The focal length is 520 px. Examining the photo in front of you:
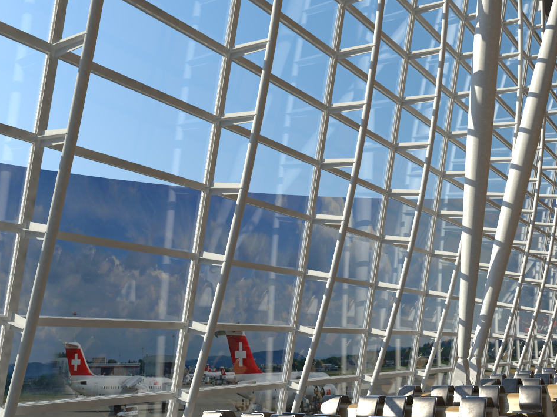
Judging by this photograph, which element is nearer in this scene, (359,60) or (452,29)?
(359,60)

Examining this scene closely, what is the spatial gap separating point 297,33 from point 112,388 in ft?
23.0

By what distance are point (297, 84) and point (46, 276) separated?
6039 millimetres

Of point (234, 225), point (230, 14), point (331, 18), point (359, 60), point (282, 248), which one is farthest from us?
point (359, 60)

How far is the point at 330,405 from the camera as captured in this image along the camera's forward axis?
368 inches

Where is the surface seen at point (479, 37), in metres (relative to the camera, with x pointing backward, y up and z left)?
(-12.24, 3.88, -4.57)

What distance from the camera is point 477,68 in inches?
481

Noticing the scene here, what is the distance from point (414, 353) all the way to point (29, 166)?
36.5ft

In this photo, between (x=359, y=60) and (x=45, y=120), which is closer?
(x=45, y=120)

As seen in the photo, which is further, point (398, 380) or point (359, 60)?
point (398, 380)

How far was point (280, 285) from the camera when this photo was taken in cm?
985

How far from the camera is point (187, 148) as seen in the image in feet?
26.8

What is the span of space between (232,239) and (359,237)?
4.76m

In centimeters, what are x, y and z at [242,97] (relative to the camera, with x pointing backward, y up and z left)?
(-902, 187, 61)

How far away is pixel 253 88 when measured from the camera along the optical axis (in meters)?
9.20

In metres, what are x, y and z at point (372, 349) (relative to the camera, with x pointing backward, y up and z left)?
(-12.38, -3.44, -2.30)

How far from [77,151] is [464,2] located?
1252cm

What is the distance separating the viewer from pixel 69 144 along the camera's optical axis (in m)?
5.85

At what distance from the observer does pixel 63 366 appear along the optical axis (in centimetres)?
673

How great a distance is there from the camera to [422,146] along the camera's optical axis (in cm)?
1212

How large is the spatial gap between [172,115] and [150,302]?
2.82m

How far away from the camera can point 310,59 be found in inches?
406

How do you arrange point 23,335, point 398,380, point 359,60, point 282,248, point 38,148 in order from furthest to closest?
point 398,380, point 359,60, point 282,248, point 38,148, point 23,335
